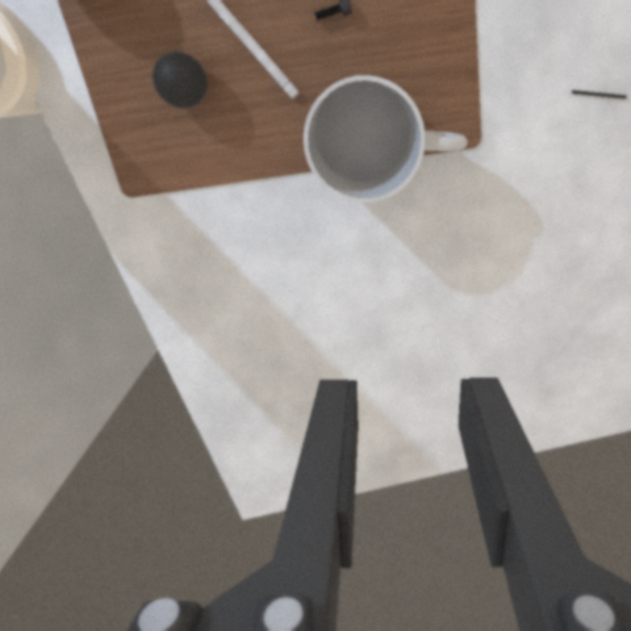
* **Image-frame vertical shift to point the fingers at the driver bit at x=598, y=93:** Up
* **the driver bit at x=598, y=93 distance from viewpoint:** 0.428m
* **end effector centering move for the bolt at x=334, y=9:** Left by 0.039m, then up by 0.116m
